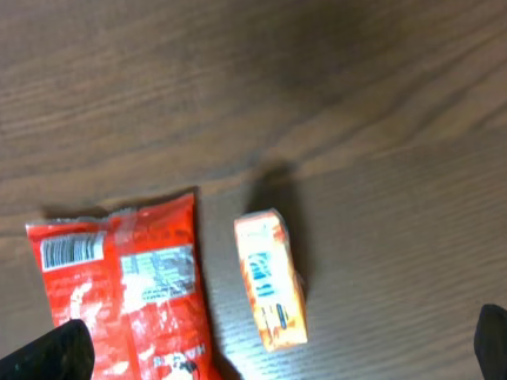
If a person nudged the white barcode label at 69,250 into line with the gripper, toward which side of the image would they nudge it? right
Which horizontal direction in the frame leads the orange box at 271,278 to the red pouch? left
